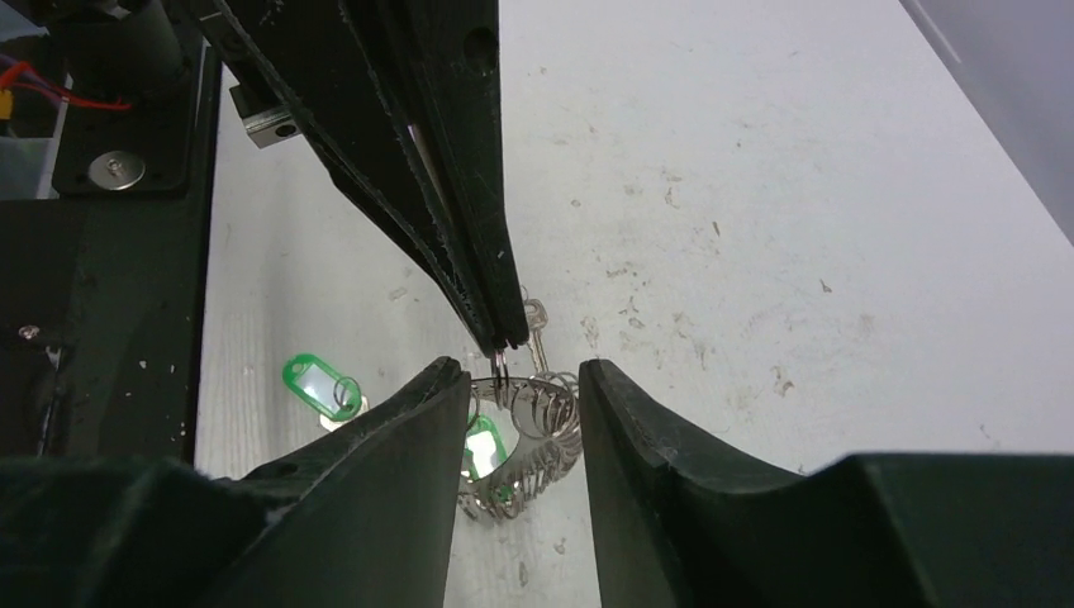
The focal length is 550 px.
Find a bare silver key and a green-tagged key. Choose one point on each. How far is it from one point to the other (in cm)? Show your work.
Bare silver key: pixel (542, 316), depth ≈ 35.2 cm
Green-tagged key: pixel (329, 392), depth ≈ 30.4 cm
Difference in the image plane ≈ 12.6 cm
Depth difference = 35.2 - 30.4 = 4.8 cm
Total distance = sqrt(difference in the image plane^2 + depth difference^2) = sqrt(12.6^2 + 4.8^2) = 13.5 cm
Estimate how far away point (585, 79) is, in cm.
46.3
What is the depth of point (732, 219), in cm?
42.2
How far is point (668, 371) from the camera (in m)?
0.351
